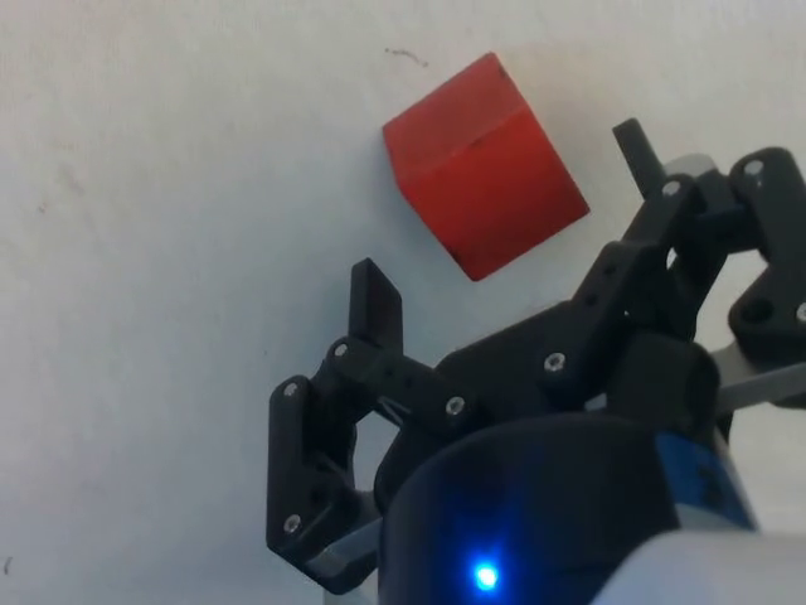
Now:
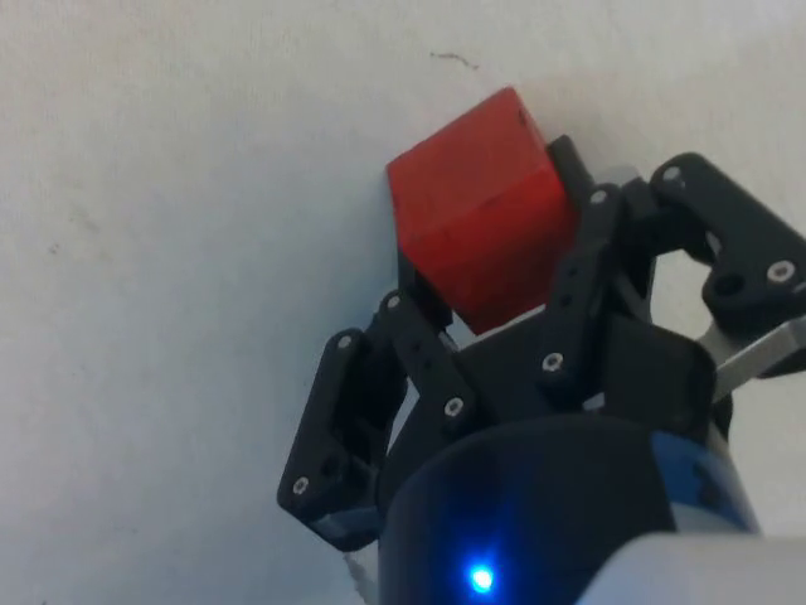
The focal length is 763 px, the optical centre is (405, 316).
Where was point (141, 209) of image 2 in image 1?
[122, 174]
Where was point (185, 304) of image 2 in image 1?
[159, 266]
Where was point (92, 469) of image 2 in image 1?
[64, 424]
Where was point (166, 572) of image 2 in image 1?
[129, 534]
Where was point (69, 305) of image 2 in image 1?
[52, 261]
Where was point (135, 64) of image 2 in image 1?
[123, 41]
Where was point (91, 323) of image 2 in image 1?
[71, 279]
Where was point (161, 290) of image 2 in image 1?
[137, 252]
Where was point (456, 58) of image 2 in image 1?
[409, 52]
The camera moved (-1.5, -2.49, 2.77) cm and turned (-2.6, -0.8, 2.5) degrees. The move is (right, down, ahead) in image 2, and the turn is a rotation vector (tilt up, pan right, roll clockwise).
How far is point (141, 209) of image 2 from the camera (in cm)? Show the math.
Same point in image 1: (122, 174)
Lens distortion: small
Without the rotation = (122, 174) rotated by (2.6, 0.8, -2.5) degrees = (125, 151)
Disparity in y = 151 - 209 = -58 px
Pixels from centre = 151 - 316 = -165 px
Depth = (focal length * move down - pixels from centre * move ahead) / disparity = (763 * (-2.49) - (-165) * 2.77) / (-58) = (-1899.87 - (-457.05)) / (-58) = -1442.82 / (-58) = 24.9 cm
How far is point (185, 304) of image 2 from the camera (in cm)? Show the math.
Same point in image 1: (159, 266)
Lens distortion: small
Without the rotation = (159, 266) rotated by (2.6, 0.8, -2.5) degrees = (167, 242)
Disparity in y = 242 - 304 = -62 px
Pixels from centre = 242 - 316 = -74 px
Depth = (focal length * move down - pixels from centre * move ahead) / disparity = (763 * (-2.49) - (-74) * 2.77) / (-62) = (-1899.87 - (-204.98)) / (-62) = -1694.89 / (-62) = 27.3 cm
